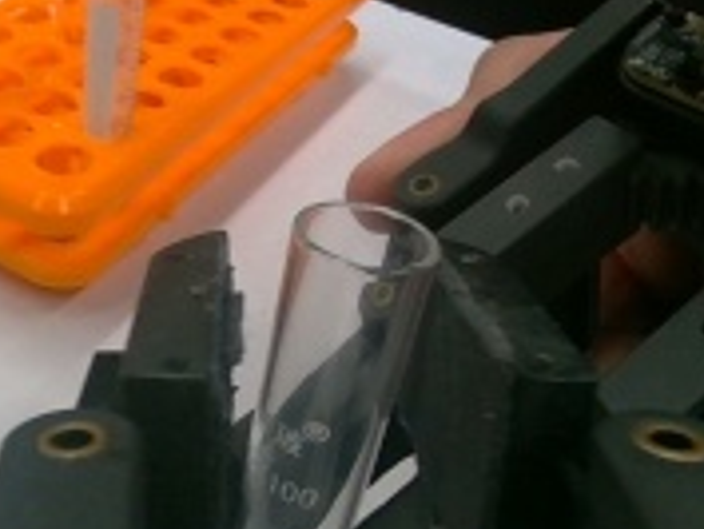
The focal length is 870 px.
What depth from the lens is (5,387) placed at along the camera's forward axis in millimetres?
242

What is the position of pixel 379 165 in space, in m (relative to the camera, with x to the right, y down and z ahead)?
(0.004, -0.017, 0.155)

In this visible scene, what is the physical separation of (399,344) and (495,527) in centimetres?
1.9

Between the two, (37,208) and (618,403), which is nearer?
(618,403)

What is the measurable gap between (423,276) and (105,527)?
3.9 cm

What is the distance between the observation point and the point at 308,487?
3.62 inches

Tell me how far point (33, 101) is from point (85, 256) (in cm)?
5.7

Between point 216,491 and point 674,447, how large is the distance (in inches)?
1.57

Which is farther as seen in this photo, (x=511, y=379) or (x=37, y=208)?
(x=37, y=208)

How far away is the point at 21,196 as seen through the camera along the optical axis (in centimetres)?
23.8

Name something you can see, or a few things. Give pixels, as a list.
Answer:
- clear glass tube (324,395)

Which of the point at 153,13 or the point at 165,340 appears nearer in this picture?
the point at 165,340

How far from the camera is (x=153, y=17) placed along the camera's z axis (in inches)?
13.10

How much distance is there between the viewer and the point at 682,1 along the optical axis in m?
0.137

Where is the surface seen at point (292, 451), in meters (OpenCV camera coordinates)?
(-0.006, 0.020, 0.090)

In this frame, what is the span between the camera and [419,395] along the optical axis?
9.8cm

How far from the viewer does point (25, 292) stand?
27.2 cm

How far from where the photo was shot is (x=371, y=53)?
455 millimetres
